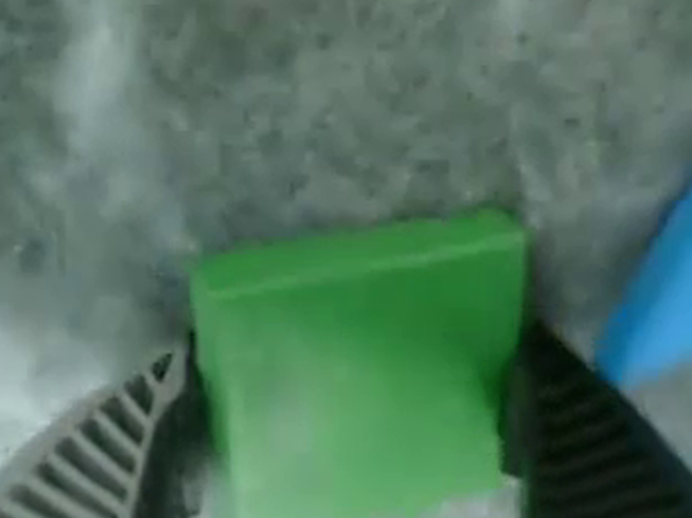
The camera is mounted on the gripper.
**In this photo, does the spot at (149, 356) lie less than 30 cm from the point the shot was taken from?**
yes

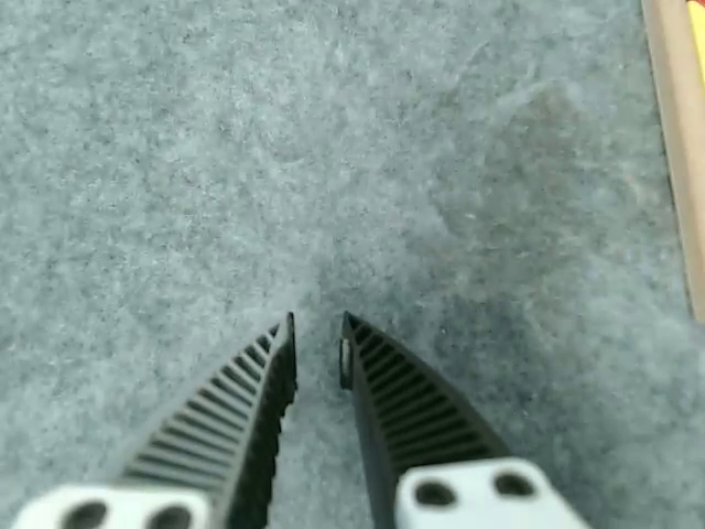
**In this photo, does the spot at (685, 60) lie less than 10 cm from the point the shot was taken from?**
no

